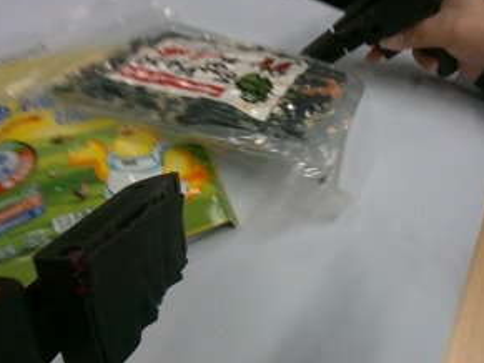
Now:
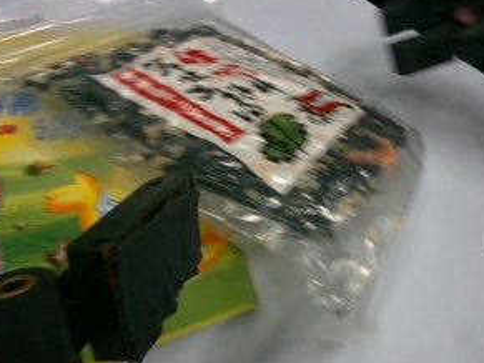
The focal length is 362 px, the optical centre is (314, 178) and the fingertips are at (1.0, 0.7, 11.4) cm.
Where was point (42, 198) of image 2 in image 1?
[66, 158]
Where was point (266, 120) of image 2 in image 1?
[240, 79]
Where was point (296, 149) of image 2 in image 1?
[267, 93]
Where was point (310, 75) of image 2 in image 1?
[262, 50]
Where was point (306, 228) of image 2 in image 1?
[286, 135]
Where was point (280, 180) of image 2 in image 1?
[259, 112]
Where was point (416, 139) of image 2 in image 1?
[353, 77]
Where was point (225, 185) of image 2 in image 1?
[223, 119]
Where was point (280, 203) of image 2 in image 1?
[264, 125]
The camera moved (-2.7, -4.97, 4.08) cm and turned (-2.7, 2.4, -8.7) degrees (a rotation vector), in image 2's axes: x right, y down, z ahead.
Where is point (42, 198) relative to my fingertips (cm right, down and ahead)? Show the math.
Match in image 1: (66, 158)
Lens distortion: small
Corrected for the turn = (66, 158) rotated by (2.7, -2.4, 8.7) degrees = (49, 100)
Disparity in y = 100 - 198 = -98 px
Pixels from centre = 100 - 178 = -78 px
Depth = (focal length × move down - pixels from centre × move ahead) / disparity = (362 × (-4.97) - (-78) × 4.08) / (-98) = (-1799.14 - (-318.24)) / (-98) = -1480.9 / (-98) = 15.1 cm
Right of the camera ≈ -11.5 cm
Down from the camera ≈ 0.9 cm
From the fingertips = (right, down, depth) - fingertips = (-11.5, 0.9, 15.1) - (1.0, 0.7, 11.4) = (-12.5, 0.2, 3.7) cm
If I closed now, would that point be between the fingertips? no
